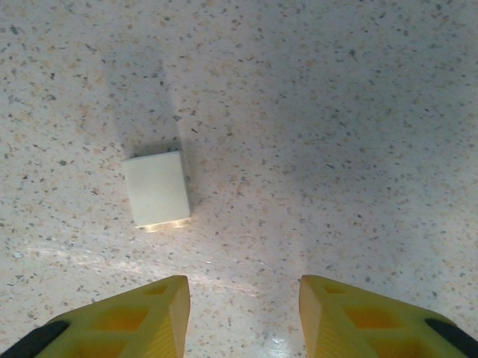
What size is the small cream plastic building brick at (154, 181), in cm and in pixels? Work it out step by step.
Real size ≈ 3.7 cm
Opposite edges: (150, 155), (162, 223)
Size in the image = sqrt((162 - 150)^2 + (223 - 155)^2) = 69 px
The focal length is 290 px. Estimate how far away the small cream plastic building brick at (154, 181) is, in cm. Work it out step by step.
Distance = focal length * real size / size in the image = 290 * 3.7 / 69 = 15.6 cm
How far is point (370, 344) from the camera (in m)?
0.06
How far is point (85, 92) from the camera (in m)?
0.16
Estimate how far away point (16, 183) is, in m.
0.17
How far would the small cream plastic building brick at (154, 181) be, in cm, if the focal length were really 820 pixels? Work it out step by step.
Distance = focal length * real size / size in the image = 820 * 3.7 / 69 = 44.0 cm
